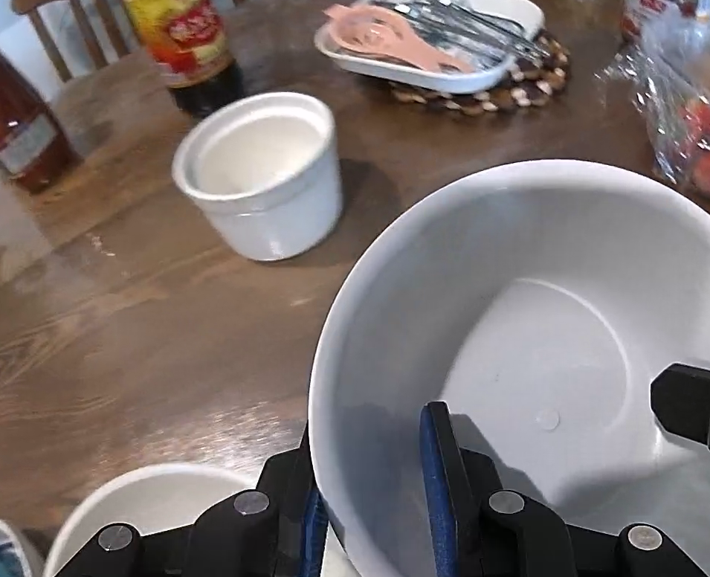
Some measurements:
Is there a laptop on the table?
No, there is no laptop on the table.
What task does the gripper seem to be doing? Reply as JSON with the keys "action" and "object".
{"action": "gripping by the rim", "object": "large white bowl"}
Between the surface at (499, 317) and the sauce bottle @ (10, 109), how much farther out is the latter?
about 15.7 centimeters
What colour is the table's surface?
The table's surface is brown.
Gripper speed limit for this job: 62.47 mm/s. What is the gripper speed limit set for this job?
The gripper speed limit for this job is 62.47 mm/s.
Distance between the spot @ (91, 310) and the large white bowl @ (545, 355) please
about 26.4 centimeters
